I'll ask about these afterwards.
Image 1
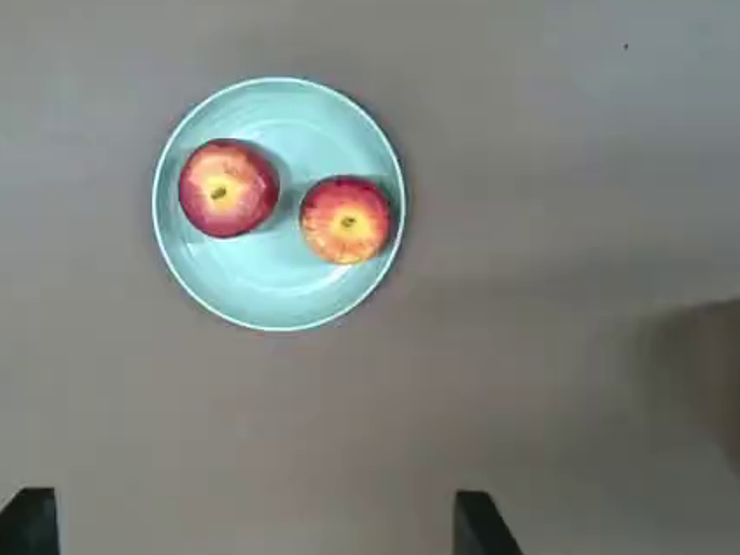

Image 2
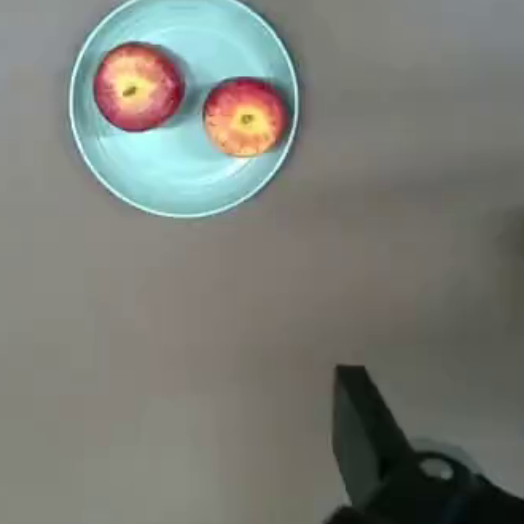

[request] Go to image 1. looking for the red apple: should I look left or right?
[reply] left
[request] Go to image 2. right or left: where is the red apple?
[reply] left
